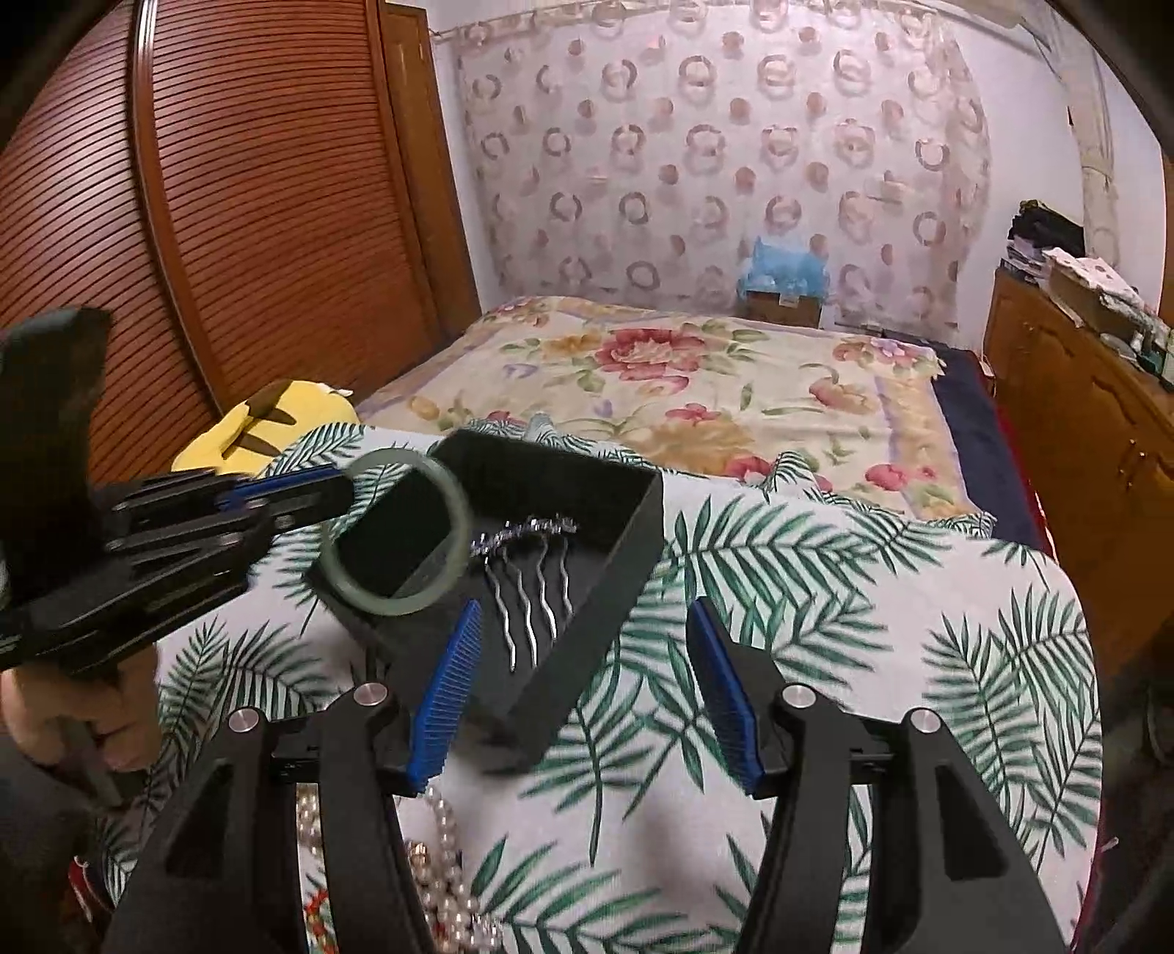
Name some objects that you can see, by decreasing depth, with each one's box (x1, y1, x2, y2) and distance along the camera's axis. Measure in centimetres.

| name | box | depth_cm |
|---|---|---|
| blue plastic bag | [739, 238, 829, 302] | 157.0 |
| cardboard box | [745, 291, 822, 328] | 147.3 |
| floral bed | [360, 298, 977, 519] | 89.0 |
| yellow cushion | [172, 381, 359, 476] | 58.9 |
| silver hair comb | [470, 516, 578, 673] | 24.3 |
| black box | [307, 431, 663, 769] | 22.3 |

